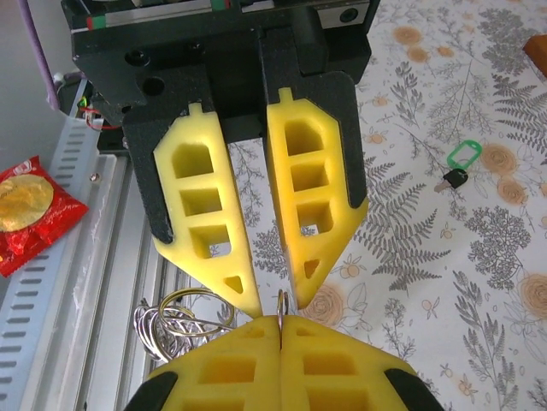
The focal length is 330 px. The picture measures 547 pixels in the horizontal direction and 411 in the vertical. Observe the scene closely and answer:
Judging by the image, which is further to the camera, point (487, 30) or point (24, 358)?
point (487, 30)

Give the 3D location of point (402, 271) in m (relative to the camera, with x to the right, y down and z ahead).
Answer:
(0.113, 0.059, 0.296)

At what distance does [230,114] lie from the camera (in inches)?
5.21

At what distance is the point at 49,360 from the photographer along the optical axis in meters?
0.260

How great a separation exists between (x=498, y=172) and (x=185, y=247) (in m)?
0.365

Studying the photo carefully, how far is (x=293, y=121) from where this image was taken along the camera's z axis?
9.7cm

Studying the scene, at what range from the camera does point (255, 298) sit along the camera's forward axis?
0.326ft

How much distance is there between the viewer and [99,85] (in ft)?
0.332

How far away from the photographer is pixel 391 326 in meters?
0.273

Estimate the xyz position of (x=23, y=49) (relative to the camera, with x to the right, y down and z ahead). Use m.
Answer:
(-0.329, -0.203, 0.430)

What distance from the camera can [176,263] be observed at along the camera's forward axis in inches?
3.79

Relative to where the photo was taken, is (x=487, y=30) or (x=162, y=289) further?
(x=487, y=30)

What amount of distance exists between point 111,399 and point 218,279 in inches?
8.73

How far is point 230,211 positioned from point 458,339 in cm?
25.9

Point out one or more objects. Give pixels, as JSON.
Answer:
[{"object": "keyring", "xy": [190, 315]}]

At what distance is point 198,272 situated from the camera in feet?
0.320

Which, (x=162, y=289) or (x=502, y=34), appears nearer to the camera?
(x=162, y=289)

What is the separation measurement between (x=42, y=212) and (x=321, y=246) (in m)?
0.298
